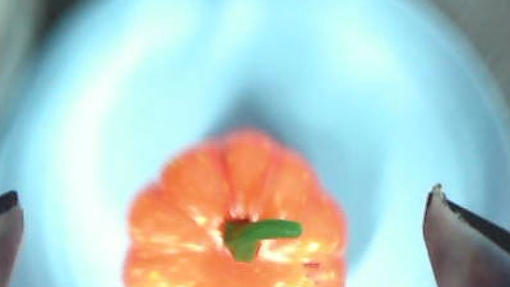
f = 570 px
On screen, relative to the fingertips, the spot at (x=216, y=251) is lower.
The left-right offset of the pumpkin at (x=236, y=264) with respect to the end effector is 4 millimetres right.
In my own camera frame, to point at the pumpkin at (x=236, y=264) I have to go down.
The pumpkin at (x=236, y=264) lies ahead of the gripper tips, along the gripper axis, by 36 millimetres.
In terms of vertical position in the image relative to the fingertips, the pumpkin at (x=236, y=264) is further down.
